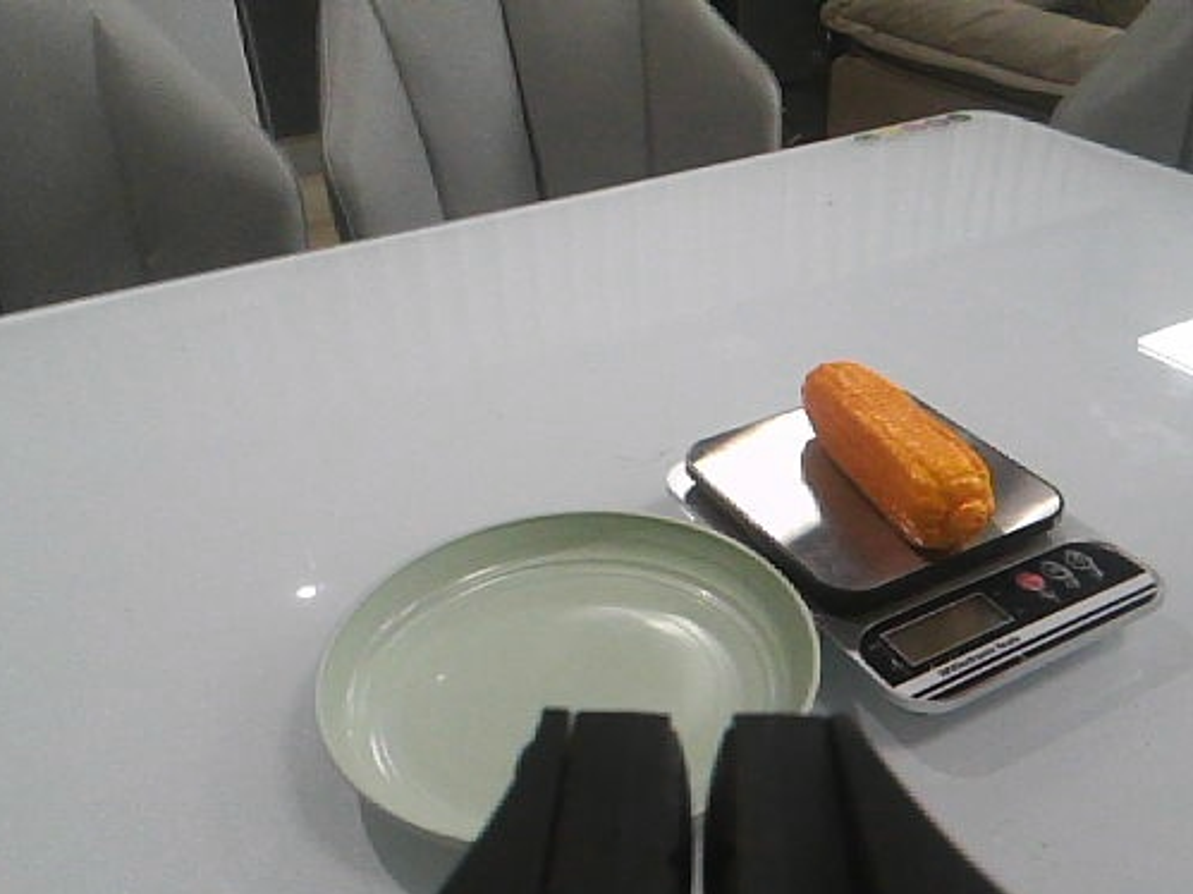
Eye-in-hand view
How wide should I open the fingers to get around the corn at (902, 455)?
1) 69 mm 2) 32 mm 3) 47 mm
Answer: 3) 47 mm
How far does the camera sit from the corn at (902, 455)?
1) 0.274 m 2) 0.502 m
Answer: 2) 0.502 m
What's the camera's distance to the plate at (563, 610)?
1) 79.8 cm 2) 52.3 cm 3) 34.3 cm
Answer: 2) 52.3 cm
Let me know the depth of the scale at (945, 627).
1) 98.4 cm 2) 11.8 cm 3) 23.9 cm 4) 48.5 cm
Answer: 4) 48.5 cm
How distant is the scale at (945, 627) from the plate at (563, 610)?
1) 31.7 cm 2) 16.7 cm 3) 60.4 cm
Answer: 2) 16.7 cm
